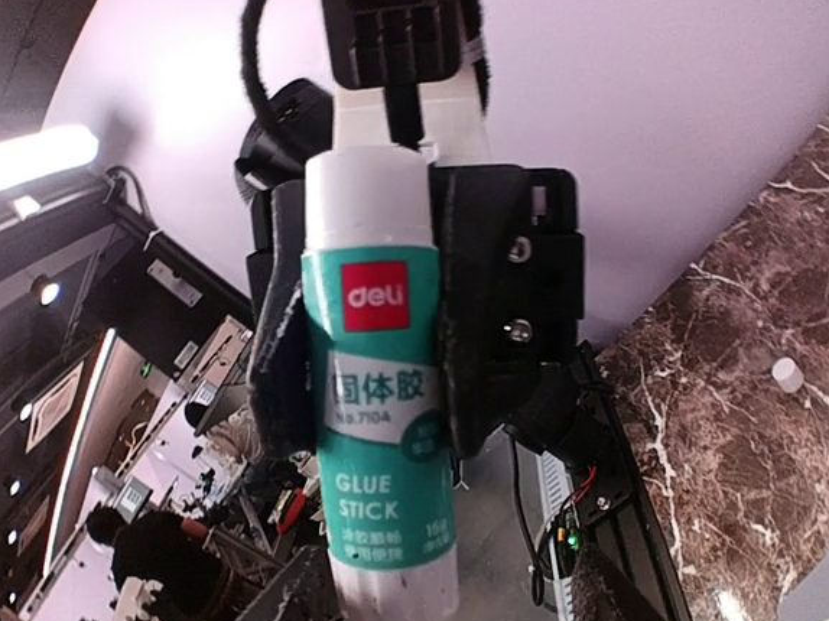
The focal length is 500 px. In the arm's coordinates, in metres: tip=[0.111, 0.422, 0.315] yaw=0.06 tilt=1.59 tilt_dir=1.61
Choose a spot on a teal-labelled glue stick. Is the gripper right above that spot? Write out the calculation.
Teal-labelled glue stick: pixel (371, 282)
Going straight down, the gripper lands: below the picture
Error right in the picture ≈ 0.038 m
Error up in the picture ≈ 0.004 m
Picture right, in the arm's axes = (cos(yaw), sin(yaw)) = (cos(0.06), sin(0.06)) = (0.998, 0.060)
Picture up, in the arm's axes = (-sin(yaw), cos(yaw)) = (-0.060, 0.998)
Move = error right × picture right + error up × picture up = 0.038 × (0.998, 0.060) + 0.004 × (-0.060, 0.998) = (0.038, 0.006) m
New position = tip + move = (0.111, 0.422) + (0.038, 0.006) = (0.149, 0.428) m
Length of the move = √(0.038² + 0.006²) = 0.038 m
Lined up (within 0.02 m)? 0.038 ≥ 0.02, so no
